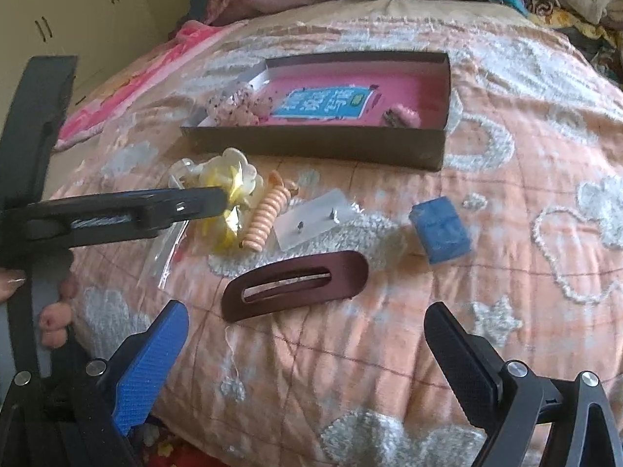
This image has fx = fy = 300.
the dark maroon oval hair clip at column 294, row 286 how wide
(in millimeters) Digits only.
32
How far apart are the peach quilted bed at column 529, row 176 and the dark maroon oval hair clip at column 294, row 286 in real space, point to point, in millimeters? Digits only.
218
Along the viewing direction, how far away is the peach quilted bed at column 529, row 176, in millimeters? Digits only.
207
